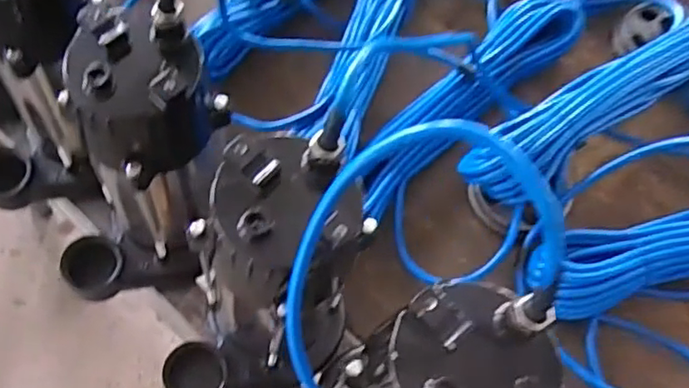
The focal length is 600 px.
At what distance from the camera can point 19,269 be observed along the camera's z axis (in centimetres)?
127.1

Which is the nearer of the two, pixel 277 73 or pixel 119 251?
pixel 119 251

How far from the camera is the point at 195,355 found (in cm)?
47.6

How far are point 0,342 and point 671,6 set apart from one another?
1301 mm

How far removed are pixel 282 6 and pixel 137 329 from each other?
85.7cm

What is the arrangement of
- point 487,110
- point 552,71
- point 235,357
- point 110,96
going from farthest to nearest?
point 552,71 > point 487,110 > point 235,357 > point 110,96

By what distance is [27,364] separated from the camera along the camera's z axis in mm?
1190

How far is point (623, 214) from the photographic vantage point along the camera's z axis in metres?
0.656

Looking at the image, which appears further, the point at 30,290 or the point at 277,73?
the point at 30,290

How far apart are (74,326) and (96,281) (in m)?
0.848

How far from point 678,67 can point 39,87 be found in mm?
578

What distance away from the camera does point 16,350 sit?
1202 millimetres

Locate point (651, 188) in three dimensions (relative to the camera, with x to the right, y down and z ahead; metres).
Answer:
(0.294, -0.001, 0.654)

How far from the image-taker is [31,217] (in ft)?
4.596

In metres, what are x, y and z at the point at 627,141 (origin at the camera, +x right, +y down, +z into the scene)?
(0.274, -0.047, 0.664)

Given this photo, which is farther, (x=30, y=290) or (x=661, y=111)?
(x=30, y=290)

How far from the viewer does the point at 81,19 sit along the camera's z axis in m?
0.363

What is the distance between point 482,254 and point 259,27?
0.320m

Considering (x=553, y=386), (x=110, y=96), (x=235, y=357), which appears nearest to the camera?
(x=553, y=386)

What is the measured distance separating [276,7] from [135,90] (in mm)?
318

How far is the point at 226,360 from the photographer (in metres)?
0.474

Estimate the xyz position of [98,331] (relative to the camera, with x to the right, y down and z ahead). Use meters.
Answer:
(-0.537, 0.300, 1.222)

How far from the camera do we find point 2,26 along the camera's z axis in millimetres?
393
